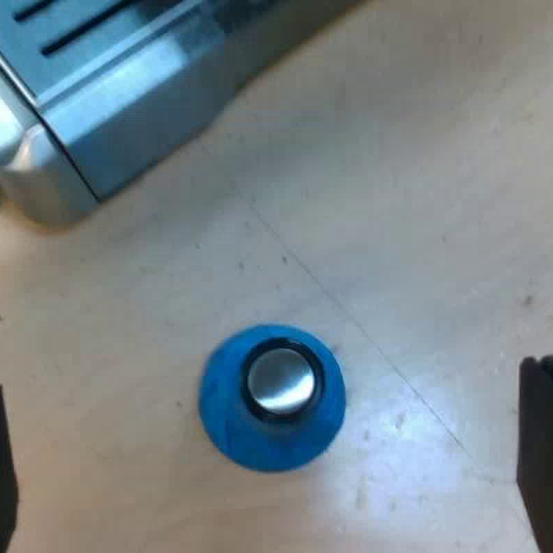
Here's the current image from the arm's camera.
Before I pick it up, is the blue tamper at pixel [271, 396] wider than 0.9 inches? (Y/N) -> Y
